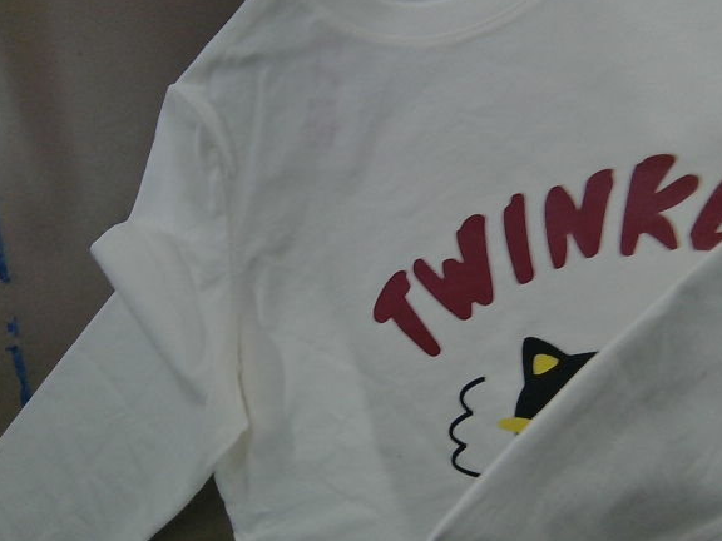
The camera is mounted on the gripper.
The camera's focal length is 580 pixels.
camera-nearest of the spot at pixel (x=426, y=15) and the spot at pixel (x=667, y=299)	the spot at pixel (x=667, y=299)
estimated depth of the spot at pixel (x=597, y=75)	11.2 inches
depth to the spot at pixel (x=114, y=283)	14.4 inches
depth to the spot at pixel (x=9, y=109)	17.9 inches
range to the spot at pixel (x=664, y=222)	10.6 inches
measured distance the spot at pixel (x=667, y=299) to the spot at pixel (x=9, y=109)	18.8 inches
sensor-to-spot at pixel (x=508, y=182) distance	11.8 inches
